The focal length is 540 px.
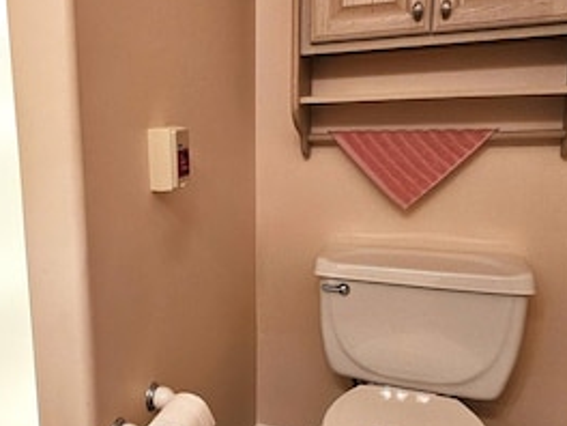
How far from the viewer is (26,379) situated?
108cm

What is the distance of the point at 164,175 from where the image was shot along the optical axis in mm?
1055

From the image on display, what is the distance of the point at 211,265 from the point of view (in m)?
1.41

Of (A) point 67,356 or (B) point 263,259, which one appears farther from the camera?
(B) point 263,259

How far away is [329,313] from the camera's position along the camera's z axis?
5.10 feet

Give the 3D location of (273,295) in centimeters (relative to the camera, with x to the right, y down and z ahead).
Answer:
(-5, 27, 179)

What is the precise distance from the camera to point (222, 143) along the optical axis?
1.44 metres

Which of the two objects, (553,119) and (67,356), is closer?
(67,356)

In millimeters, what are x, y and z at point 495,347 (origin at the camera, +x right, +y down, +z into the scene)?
(494, 336, 1512)

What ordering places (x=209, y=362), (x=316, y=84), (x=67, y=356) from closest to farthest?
(x=67, y=356)
(x=209, y=362)
(x=316, y=84)

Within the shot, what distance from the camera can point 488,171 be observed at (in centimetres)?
163

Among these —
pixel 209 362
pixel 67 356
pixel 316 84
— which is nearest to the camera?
pixel 67 356

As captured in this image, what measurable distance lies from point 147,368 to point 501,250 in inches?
41.2

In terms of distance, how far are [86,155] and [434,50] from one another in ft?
3.63

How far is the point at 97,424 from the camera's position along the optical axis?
89cm

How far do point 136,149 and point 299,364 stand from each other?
1073 mm

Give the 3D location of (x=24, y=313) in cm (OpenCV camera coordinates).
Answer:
(-55, 21, 105)

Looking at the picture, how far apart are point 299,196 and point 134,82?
2.73 feet

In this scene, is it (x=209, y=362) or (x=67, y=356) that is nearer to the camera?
(x=67, y=356)

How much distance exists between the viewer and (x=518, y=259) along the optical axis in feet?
5.36

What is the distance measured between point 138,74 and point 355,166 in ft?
2.73

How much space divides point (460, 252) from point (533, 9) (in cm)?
62

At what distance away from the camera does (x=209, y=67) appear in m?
1.33
